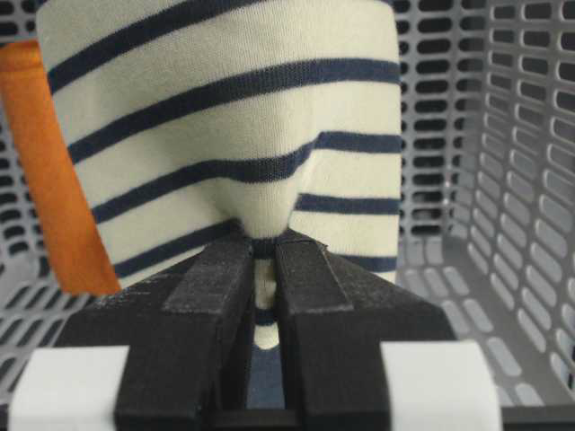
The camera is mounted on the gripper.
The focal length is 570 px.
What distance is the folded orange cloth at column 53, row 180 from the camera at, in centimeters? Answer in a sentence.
The estimated depth of the folded orange cloth at column 53, row 180 from the camera is 36.3 cm.
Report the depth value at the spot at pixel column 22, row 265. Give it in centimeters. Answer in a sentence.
Relative to the camera, the spot at pixel column 22, row 265 sits at a depth of 46.9 cm.
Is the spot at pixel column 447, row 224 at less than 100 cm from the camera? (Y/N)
Y.
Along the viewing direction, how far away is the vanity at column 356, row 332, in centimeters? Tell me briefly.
I can't tell, because I don't see any vanity.
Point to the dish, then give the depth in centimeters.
I don't see the dish anywhere in the frame.
